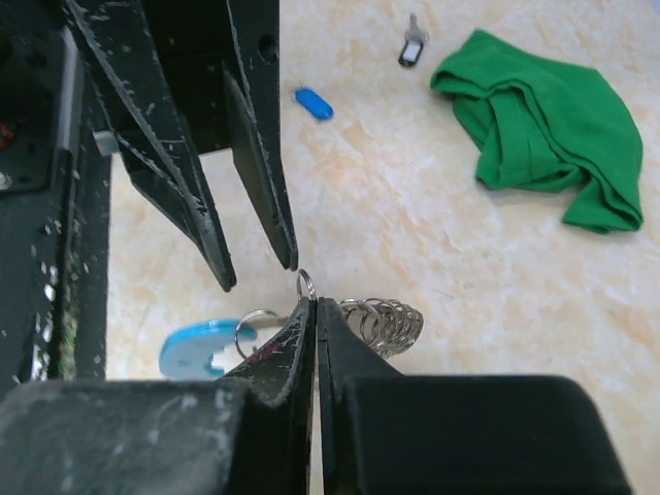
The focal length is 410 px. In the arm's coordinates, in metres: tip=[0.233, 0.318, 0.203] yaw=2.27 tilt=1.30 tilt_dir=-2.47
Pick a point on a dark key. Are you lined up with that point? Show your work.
Dark key: at (413, 47)
Where the gripper would land, going straight down: (296, 375)
Gap right in the picture ~ 0.123 m
Gap up in the picture ~ 0.375 m
Picture right, in the arm's axes = (cos(yaw), sin(yaw)) = (cos(2.27), sin(2.27)) = (-0.644, 0.765)
Picture up, in the arm's axes = (-sin(yaw), cos(yaw)) = (-0.765, -0.644)
Move = gap right * picture right + gap up * picture up = 0.123 * (-0.644, 0.765) + 0.375 * (-0.765, -0.644) = (-0.366, -0.147) m
Target = tip + move = (0.233, 0.318) + (-0.366, -0.147) = (-0.133, 0.171) m
Length of the move = sqrt((-0.366)**2 + (-0.147)**2) = 0.394 m
Lined up (within 0.02 m)? 0.394 >= 0.02, so no
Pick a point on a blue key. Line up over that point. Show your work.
Blue key: at (311, 102)
Where the gripper would land, going straight down: (296, 375)
Gap right in the picture ~ 0.006 m
Gap up in the picture ~ 0.277 m
Picture right, in the arm's axes = (cos(yaw), sin(yaw)) = (cos(2.27), sin(2.27)) = (-0.644, 0.765)
Picture up, in the arm's axes = (-sin(yaw), cos(yaw)) = (-0.765, -0.644)
Move = gap right * picture right + gap up * picture up = 0.006 * (-0.644, 0.765) + 0.277 * (-0.765, -0.644) = (-0.216, -0.174) m
Target = tip + move = (0.233, 0.318) + (-0.216, -0.174) = (0.017, 0.144) m
Length of the move = sqrt((-0.216)**2 + (-0.174)**2) = 0.277 m
Lined up already (within 0.02 m)? 0.277 >= 0.02, so no
